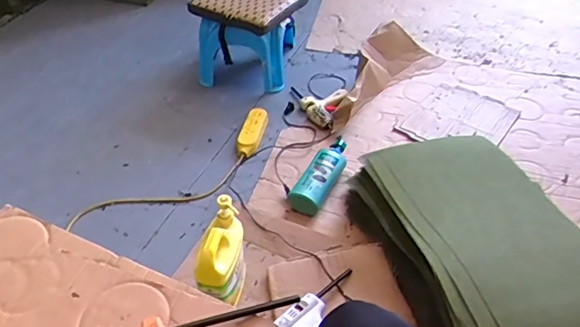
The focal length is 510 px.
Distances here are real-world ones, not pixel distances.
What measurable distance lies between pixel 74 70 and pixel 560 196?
1524mm

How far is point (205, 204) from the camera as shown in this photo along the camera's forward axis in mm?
1280

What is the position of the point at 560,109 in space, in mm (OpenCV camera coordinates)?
(844, -168, 1607)

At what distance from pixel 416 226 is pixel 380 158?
214 mm

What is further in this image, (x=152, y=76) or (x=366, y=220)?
(x=152, y=76)

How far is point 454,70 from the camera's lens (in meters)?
1.756

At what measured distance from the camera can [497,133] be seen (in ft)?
4.916

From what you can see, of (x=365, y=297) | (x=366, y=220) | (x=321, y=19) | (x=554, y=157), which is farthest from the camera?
(x=321, y=19)

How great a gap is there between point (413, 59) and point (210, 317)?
51.95 inches

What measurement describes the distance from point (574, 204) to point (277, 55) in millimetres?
933

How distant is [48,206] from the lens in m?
1.351

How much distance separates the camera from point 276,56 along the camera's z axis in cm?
161.1

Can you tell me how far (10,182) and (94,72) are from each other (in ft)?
1.601

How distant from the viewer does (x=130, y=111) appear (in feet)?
4.915

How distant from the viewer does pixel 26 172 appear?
1.378 metres

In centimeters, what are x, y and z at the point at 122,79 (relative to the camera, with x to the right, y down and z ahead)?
(-53.0, -26.6, 161.6)

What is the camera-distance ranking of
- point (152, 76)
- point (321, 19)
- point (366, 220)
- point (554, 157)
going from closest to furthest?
point (366, 220)
point (554, 157)
point (152, 76)
point (321, 19)

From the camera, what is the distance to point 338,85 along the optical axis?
1.677 m

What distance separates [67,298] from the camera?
694 mm

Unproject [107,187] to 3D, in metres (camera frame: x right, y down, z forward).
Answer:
(-0.500, 0.065, 1.390)

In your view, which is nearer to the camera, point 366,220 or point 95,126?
point 366,220

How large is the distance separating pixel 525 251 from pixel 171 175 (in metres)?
0.886

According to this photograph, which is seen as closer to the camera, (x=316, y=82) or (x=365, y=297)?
(x=365, y=297)
